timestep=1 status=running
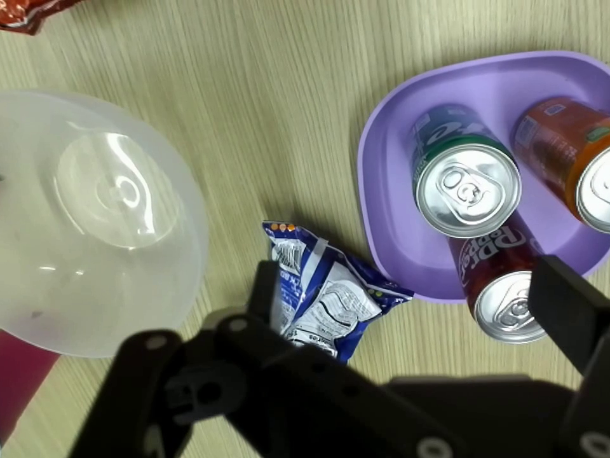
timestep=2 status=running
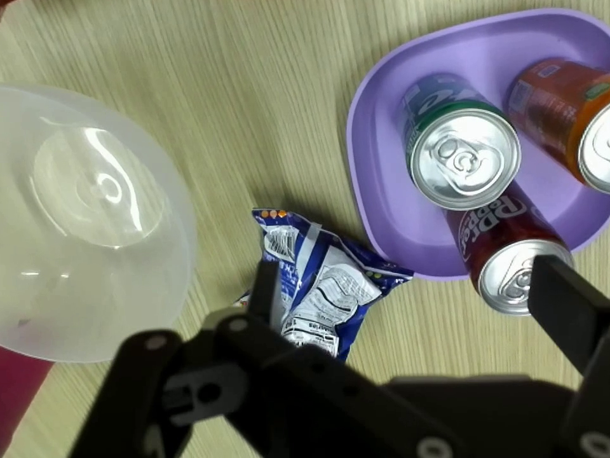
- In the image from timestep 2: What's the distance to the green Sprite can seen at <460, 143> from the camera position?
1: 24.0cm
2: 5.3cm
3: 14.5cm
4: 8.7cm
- 1
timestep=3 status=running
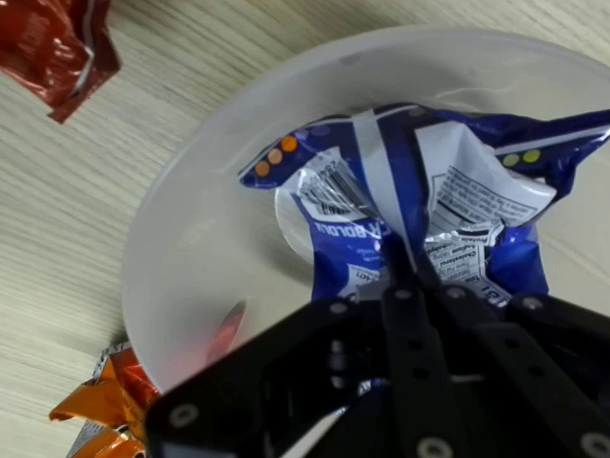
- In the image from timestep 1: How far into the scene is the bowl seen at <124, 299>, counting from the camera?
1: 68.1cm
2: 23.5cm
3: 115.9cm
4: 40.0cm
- 4
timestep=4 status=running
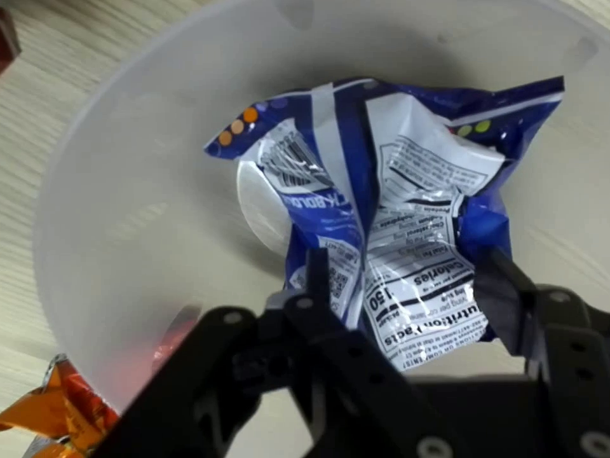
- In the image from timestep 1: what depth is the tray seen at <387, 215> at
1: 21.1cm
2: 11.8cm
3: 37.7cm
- 3
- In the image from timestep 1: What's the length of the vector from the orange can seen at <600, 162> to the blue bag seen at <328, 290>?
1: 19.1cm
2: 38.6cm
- 1
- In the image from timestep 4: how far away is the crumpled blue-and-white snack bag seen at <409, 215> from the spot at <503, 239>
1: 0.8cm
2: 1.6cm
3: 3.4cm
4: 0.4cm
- 3
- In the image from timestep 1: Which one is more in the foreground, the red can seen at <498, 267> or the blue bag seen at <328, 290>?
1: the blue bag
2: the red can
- 2
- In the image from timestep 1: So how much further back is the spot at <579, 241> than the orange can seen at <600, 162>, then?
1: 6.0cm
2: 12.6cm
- 2
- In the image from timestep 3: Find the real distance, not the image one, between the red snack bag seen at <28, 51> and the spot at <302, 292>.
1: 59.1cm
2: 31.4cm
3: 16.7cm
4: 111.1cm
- 3
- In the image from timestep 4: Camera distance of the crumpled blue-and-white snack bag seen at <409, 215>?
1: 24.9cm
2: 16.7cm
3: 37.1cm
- 2
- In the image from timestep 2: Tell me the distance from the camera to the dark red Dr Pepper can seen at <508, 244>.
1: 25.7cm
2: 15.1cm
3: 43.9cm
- 1
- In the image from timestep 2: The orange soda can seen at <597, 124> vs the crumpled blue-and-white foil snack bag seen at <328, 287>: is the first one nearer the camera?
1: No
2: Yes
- 2
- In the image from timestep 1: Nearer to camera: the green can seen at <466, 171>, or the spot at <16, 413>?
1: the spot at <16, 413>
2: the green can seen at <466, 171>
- 2
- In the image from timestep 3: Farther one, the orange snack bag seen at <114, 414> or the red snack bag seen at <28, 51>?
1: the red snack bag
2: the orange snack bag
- 2
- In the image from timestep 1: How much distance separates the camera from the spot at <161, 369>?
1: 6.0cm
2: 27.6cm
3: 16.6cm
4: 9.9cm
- 4
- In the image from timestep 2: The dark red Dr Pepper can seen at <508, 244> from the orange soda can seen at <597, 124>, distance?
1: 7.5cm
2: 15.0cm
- 1
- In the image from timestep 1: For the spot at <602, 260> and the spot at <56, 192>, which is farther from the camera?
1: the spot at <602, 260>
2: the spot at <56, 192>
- 2
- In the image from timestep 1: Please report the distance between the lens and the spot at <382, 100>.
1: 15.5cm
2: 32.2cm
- 2
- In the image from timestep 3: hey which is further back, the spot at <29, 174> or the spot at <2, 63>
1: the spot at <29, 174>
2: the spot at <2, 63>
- 1
